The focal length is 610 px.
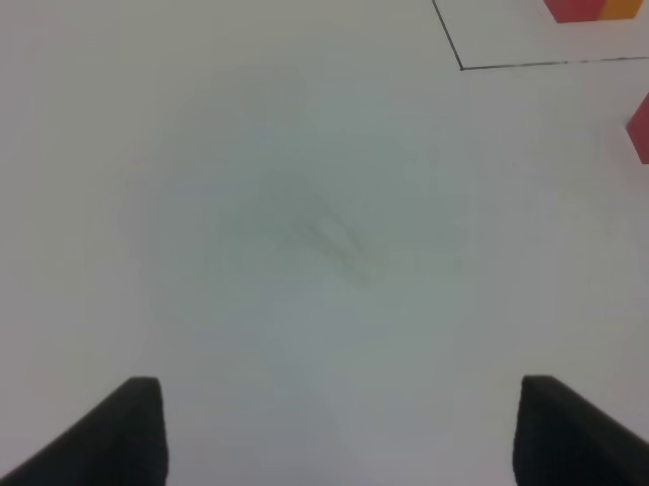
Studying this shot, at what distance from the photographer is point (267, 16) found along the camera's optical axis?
55.0 centimetres

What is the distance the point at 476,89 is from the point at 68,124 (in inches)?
12.74

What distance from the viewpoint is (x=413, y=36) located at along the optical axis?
0.549 metres

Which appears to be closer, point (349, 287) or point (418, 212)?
point (349, 287)

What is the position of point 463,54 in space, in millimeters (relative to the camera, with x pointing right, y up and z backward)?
(117, 168, -540)

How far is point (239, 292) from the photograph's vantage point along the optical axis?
393 mm

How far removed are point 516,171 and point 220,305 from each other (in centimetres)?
24.4

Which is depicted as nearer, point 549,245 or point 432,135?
point 549,245

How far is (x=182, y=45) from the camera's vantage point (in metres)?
0.521

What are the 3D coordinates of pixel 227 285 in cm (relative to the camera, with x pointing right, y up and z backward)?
(-6.6, -2.5, -39.5)

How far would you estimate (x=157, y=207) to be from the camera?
0.426m

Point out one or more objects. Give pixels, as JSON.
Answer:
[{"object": "red cube", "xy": [639, 127]}]

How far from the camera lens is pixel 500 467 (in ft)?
1.128

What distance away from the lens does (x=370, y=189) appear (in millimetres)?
448

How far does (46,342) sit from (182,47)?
0.903ft

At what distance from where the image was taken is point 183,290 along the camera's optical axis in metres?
0.391

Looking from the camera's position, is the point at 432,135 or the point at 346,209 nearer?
the point at 346,209

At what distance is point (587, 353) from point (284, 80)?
308mm
